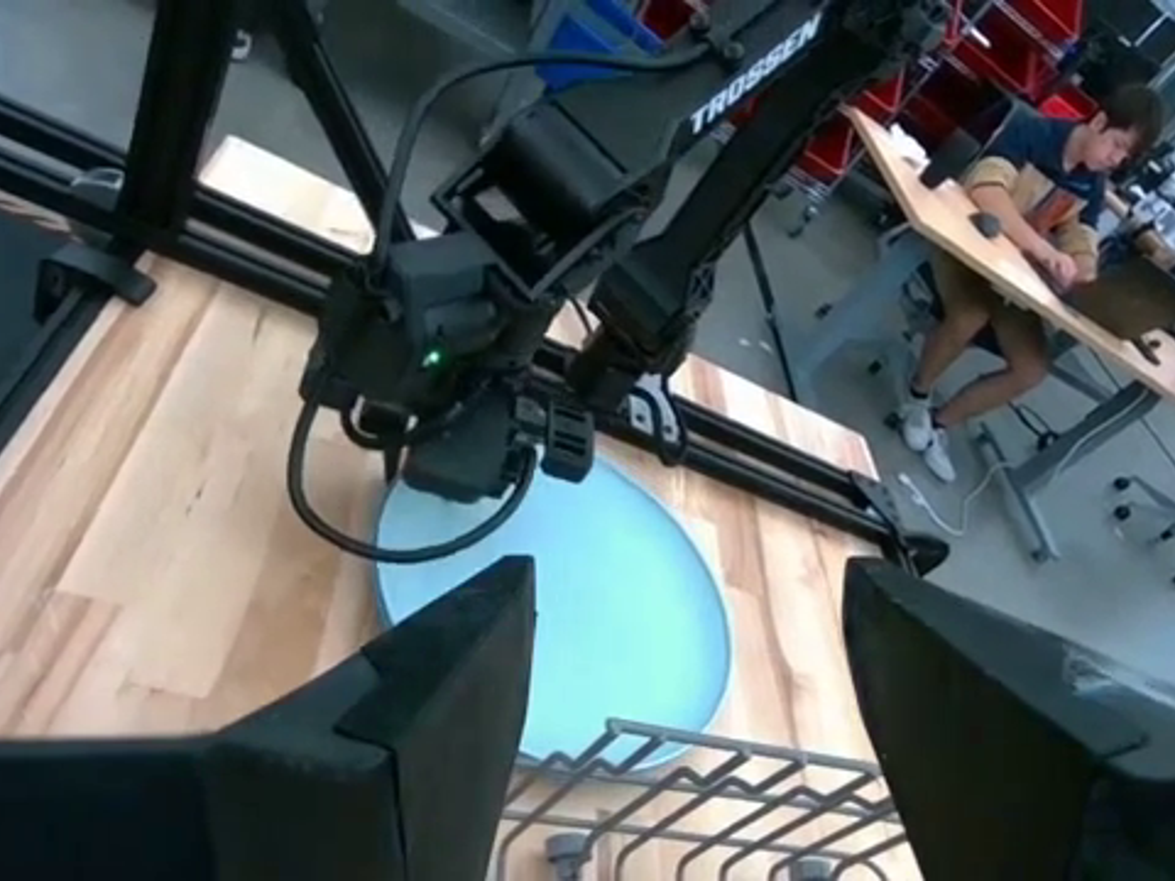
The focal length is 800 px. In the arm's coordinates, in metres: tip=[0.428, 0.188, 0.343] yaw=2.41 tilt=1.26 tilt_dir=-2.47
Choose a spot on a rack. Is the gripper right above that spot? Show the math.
Rack: at (588, 803)
Spot straight below the gripper: below the picture
Gap right in the picture: about 0.155 m
Gap up in the picture: about 0.146 m
Picture right, in the arm's axes = (cos(yaw), sin(yaw)) = (cos(2.41), sin(2.41)) = (-0.744, 0.668)
Picture up, in the arm's axes = (-sin(yaw), cos(yaw)) = (-0.668, -0.744)
Move = gap right * picture right + gap up * picture up = 0.155 * (-0.744, 0.668) + 0.146 * (-0.668, -0.744) = (-0.213, -0.005) m
New position = tip + move = (0.428, 0.188) + (-0.213, -0.005) = (0.215, 0.183) m
Length of the move = sqrt((-0.213)^2 + (-0.005)^2) = 0.213 m
Lined up (within 0.02 m)? 0.213 >= 0.02, so no
